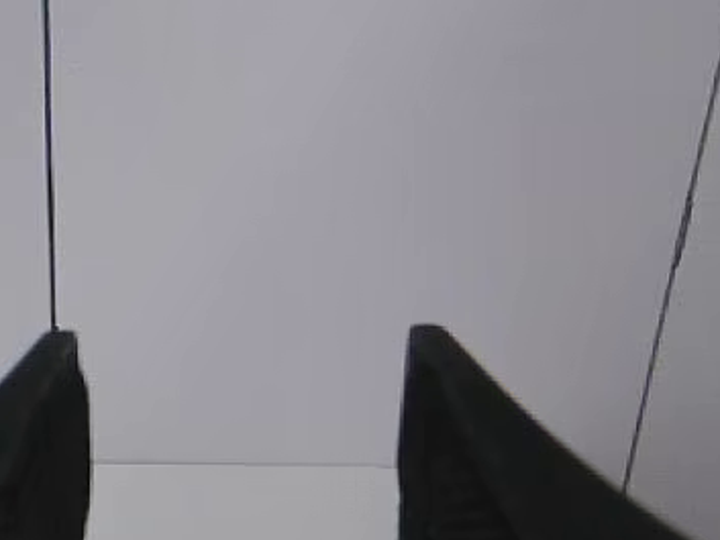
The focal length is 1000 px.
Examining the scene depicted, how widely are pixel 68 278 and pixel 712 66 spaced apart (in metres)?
0.407

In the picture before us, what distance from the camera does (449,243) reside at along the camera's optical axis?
63.8 cm

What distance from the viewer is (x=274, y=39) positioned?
56.3cm

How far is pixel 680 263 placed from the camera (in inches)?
26.10

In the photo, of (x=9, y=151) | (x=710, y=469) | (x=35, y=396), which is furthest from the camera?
(x=710, y=469)

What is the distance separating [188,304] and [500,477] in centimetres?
56.1

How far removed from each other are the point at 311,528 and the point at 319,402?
0.082m

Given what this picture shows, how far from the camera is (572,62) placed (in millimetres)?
592

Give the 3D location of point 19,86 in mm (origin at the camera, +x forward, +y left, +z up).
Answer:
(557, 197, 106)

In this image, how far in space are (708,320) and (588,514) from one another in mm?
638

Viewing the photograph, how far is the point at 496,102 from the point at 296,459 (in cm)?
28.0

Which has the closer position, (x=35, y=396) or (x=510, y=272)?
(x=35, y=396)

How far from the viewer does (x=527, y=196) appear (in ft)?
2.064

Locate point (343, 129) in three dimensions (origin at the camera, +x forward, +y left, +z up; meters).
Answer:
(0.593, 0.009, 0.084)

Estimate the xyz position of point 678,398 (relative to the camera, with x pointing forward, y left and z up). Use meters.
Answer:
(0.714, -0.211, -0.084)

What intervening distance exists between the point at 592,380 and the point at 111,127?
1.179 ft

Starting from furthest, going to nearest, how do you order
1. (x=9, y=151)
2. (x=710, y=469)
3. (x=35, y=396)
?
(x=710, y=469), (x=9, y=151), (x=35, y=396)

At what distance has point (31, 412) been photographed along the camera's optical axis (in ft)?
0.306

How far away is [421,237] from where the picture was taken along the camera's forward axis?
634 millimetres

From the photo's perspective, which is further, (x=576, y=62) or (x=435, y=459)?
(x=576, y=62)

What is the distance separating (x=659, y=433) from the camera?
28.56 inches

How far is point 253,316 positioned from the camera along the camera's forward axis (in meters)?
0.645

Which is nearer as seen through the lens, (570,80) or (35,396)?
(35,396)
